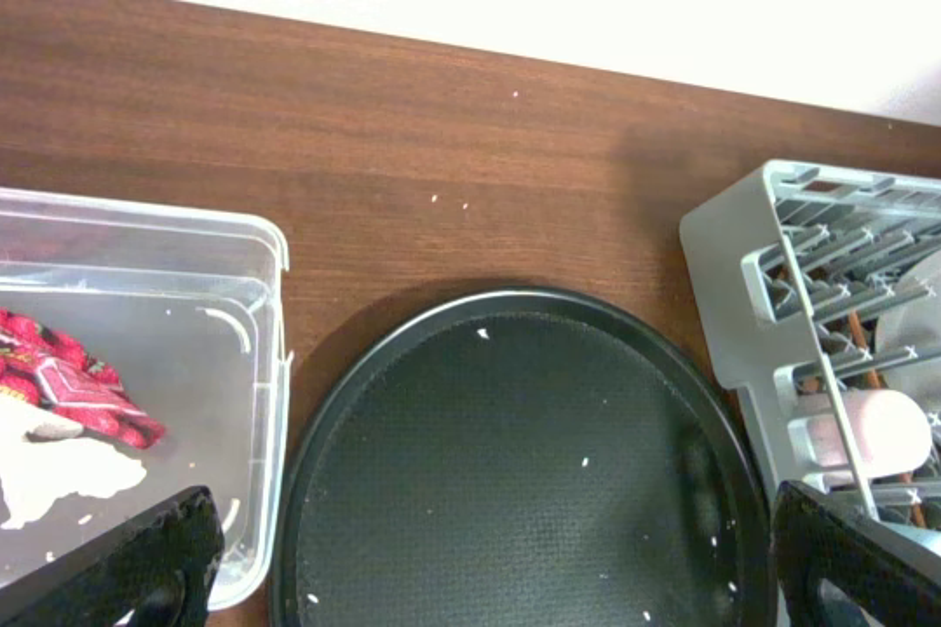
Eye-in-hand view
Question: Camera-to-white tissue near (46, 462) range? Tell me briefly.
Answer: Its depth is about 11.3 in.

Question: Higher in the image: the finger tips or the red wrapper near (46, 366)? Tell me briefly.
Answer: In the image, the red wrapper near (46, 366) appears higher than the finger tips.

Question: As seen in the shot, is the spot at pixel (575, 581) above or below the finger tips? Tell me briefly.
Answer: The spot at pixel (575, 581) appears below the finger tips in the shot.

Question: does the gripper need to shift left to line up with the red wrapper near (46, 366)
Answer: Yep

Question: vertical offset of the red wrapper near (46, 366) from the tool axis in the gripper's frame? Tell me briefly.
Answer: It's 3.4 in down in the gripper's frame.

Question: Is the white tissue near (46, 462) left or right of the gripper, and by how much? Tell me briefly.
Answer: My estimate is 9.1 in left.

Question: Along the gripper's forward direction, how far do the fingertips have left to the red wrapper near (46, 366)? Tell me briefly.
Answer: Looks like 7.4 in.

